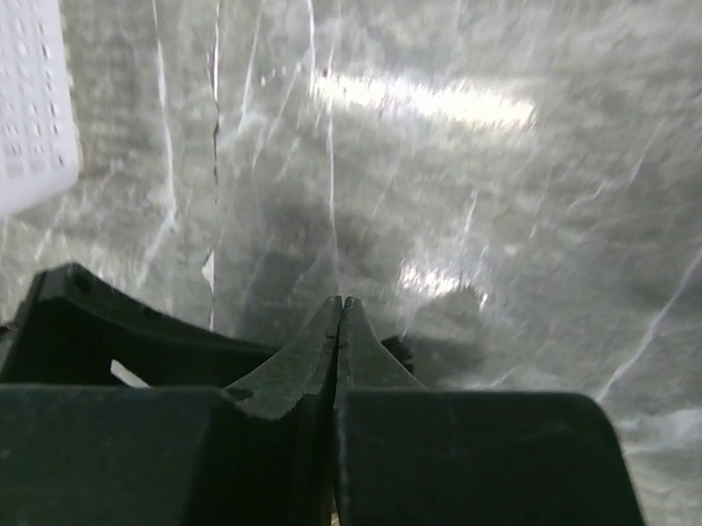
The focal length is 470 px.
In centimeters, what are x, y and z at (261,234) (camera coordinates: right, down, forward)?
(-4.6, -1.5, 24.3)

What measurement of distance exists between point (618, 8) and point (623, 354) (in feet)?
0.385

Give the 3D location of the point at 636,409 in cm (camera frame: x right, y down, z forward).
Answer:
(10.6, 5.4, 17.2)

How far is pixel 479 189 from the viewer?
0.587 ft

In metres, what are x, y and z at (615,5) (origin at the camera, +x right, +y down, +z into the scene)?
(0.083, -0.081, 0.141)

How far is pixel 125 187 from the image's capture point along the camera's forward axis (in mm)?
290

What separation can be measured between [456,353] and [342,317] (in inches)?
3.79

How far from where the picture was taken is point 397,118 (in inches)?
7.41

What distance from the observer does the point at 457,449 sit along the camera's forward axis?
3.1cm

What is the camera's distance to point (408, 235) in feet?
0.656

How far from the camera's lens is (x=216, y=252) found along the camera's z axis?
263mm

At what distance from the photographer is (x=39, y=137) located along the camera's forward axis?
0.870ft

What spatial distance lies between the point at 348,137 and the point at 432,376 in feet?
0.373

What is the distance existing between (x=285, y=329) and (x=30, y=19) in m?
0.217

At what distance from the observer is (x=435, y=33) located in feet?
0.562

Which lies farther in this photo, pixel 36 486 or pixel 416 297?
pixel 416 297

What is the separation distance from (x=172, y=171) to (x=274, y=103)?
8.4cm

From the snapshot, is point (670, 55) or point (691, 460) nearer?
point (670, 55)

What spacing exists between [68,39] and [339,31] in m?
0.193

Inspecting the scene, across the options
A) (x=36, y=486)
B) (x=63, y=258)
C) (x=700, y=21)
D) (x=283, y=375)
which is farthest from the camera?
(x=63, y=258)

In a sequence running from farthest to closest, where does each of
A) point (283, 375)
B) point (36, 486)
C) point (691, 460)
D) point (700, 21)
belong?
1. point (691, 460)
2. point (700, 21)
3. point (283, 375)
4. point (36, 486)

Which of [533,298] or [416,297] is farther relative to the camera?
[416,297]

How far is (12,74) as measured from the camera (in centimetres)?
24.3
